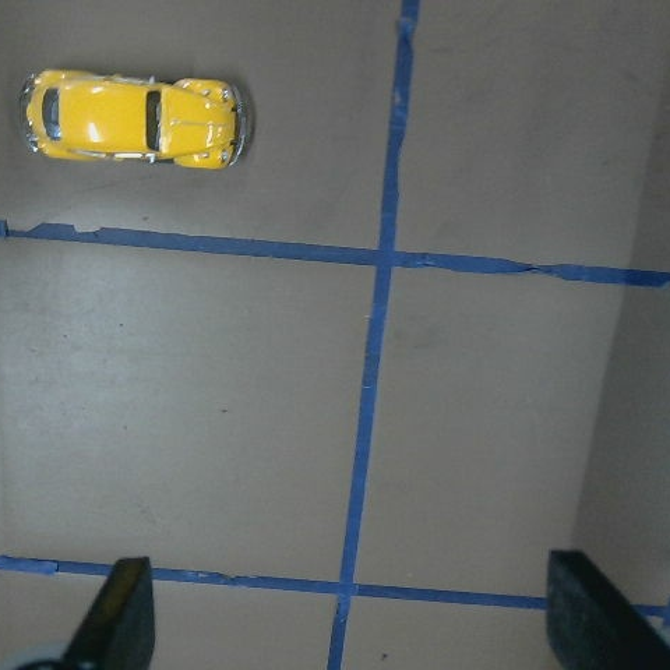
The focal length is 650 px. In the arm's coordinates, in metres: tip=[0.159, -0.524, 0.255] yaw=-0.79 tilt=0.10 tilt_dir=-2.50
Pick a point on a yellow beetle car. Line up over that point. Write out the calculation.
Yellow beetle car: pixel (78, 115)
Where the gripper would land: (322, 339)
Gap right in the picture ≈ -0.127 m
Gap up in the picture ≈ 0.134 m
Picture right, in the arm's axes = (cos(yaw), sin(yaw)) = (cos(-0.79), sin(-0.79)) = (0.704, -0.710)
Picture up, in the arm's axes = (-sin(yaw), cos(yaw)) = (0.710, 0.704)
Move = gap right × picture right + gap up × picture up = -0.127 × (0.704, -0.710) + 0.134 × (0.710, 0.704) = (0.006, 0.185) m
Goal = tip + move = (0.159, -0.524) + (0.006, 0.185) = (0.165, -0.339) m
Distance to move = √(0.006² + 0.185²) = 0.185 m
Already lined up (within 0.02 m)? 0.185 ≥ 0.02, so no
